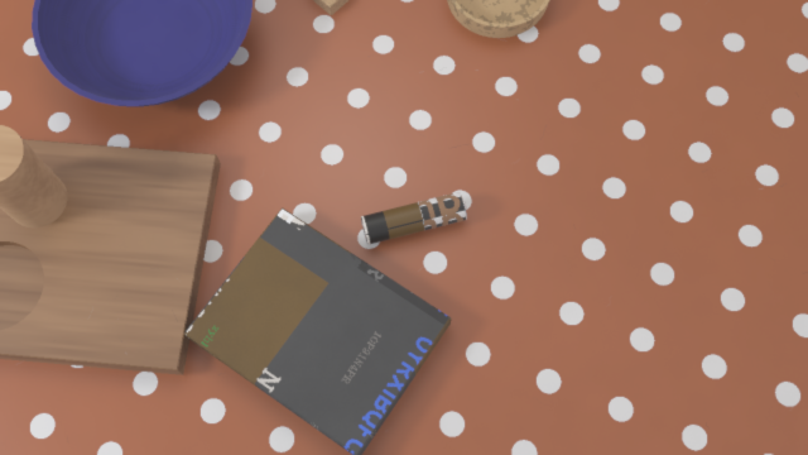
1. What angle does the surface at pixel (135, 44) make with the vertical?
90 deg
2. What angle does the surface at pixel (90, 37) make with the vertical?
60 deg
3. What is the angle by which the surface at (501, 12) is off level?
0 deg
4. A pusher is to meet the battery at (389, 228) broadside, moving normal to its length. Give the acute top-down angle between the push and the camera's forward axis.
15 deg
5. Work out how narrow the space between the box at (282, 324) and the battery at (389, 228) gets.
0.9 cm
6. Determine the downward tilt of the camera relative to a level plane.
70 deg
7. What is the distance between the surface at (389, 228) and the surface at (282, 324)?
6.8 cm
